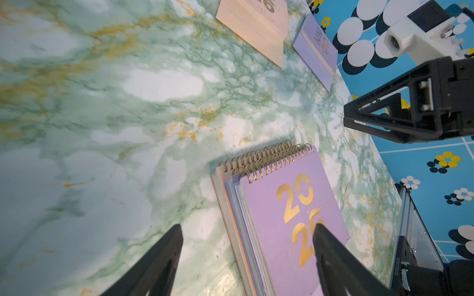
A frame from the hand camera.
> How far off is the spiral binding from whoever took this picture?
21.2cm
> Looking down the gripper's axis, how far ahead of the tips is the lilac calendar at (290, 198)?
8.0cm
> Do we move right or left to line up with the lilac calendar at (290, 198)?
Right
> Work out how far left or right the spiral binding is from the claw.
Right by 2.3cm
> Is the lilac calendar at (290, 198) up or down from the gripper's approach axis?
Down
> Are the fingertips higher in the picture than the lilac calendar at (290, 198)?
No
